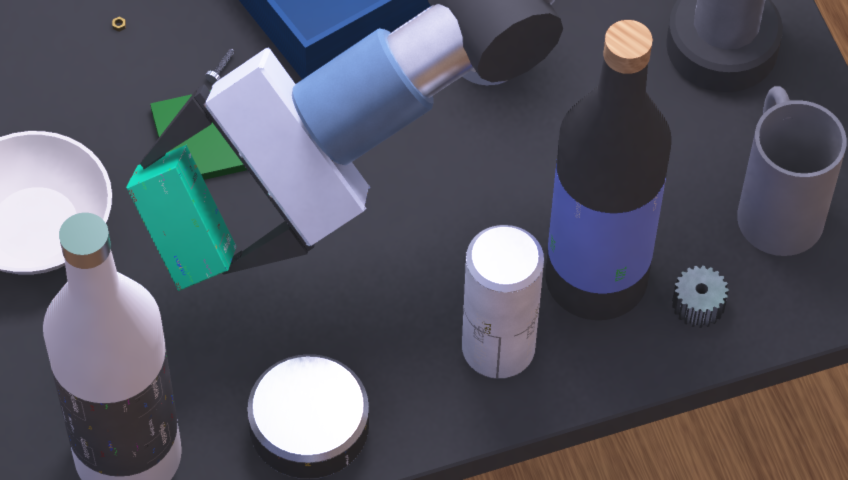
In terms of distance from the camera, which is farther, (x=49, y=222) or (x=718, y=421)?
(x=718, y=421)

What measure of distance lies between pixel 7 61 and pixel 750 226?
23.03 inches

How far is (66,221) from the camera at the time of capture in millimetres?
1560

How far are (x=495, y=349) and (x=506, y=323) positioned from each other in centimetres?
3.9

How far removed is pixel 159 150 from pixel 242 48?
0.252 m

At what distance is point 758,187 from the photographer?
1.847 m

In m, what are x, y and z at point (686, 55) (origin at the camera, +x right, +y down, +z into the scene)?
(0.200, -0.141, 1.956)

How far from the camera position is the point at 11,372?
1846 millimetres

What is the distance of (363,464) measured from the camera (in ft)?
5.944

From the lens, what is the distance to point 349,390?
5.913ft

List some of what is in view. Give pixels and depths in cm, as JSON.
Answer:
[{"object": "can", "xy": [501, 301], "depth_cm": 174.6}]

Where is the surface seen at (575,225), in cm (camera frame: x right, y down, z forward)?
(10.5, -1.0, 177.4)

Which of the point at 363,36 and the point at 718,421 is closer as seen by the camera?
the point at 363,36

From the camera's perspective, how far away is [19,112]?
1.961m

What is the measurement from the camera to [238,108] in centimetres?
173.1

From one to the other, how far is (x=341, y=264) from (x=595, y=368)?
8.02 inches

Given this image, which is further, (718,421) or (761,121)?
(718,421)

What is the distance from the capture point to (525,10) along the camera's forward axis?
168.9cm
